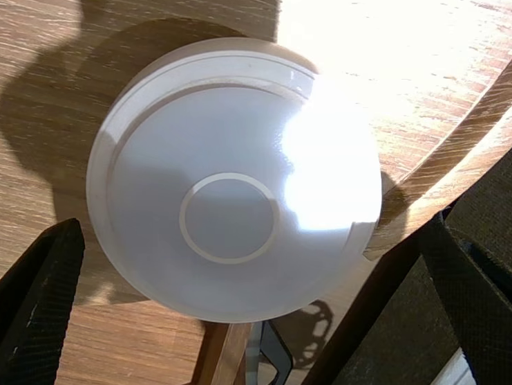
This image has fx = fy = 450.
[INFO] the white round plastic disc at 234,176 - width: 76 mm
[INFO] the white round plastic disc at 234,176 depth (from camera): 109 mm
